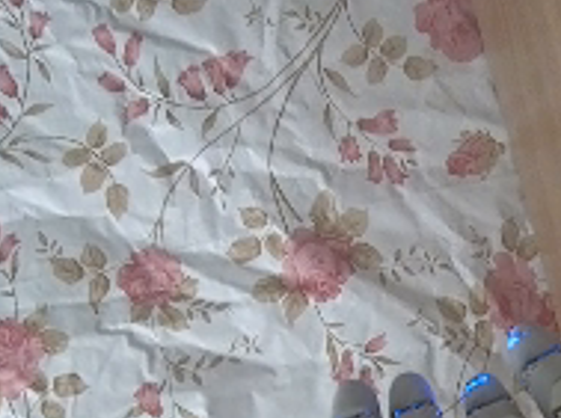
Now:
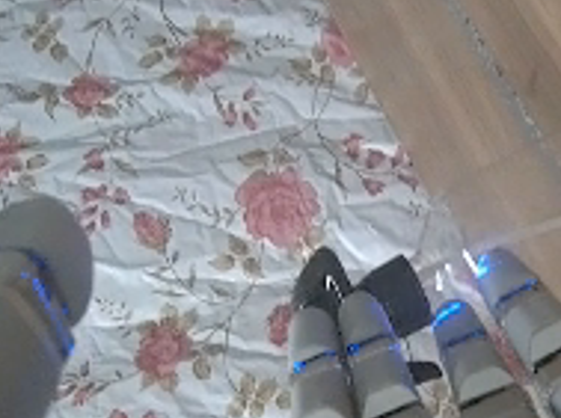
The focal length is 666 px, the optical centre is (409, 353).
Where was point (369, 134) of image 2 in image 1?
out of view
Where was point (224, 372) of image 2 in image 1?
out of view
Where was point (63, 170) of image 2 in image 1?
out of view
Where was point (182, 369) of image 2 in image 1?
out of view
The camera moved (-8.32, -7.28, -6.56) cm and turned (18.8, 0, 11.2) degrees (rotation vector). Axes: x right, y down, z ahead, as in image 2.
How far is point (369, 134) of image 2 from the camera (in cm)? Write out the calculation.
Match in image 1: out of view, so can't triangulate
Estimated depth ≈ 69.6 cm
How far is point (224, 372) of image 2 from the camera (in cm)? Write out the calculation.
Match in image 1: out of view, so can't triangulate
Estimated depth ≈ 61.8 cm
